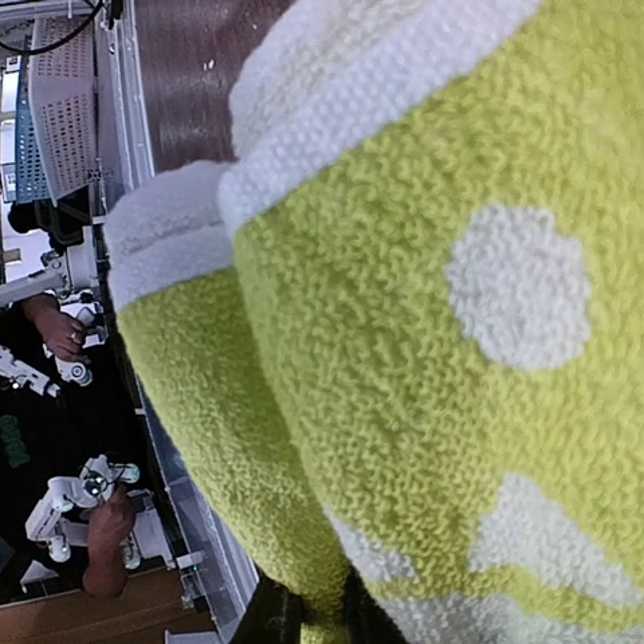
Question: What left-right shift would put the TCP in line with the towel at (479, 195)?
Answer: Right 0.5in

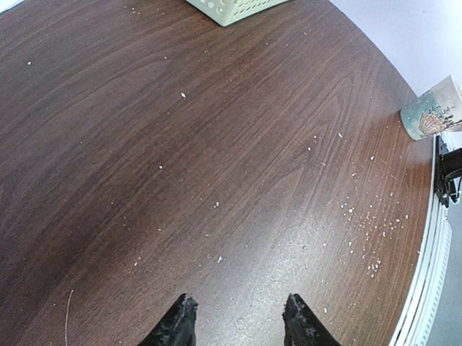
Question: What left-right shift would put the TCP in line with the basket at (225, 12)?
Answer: Left 0.7in

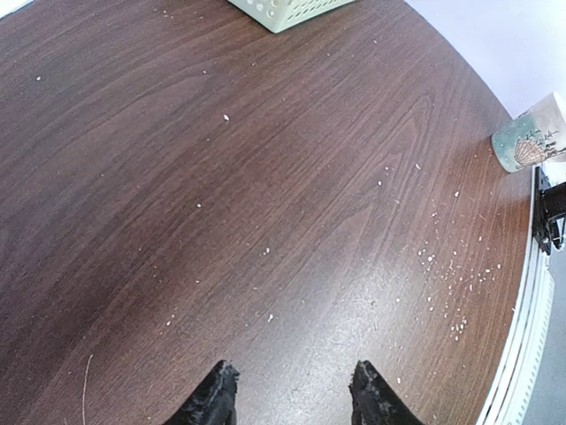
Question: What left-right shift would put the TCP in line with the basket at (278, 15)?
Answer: Left 0.6in

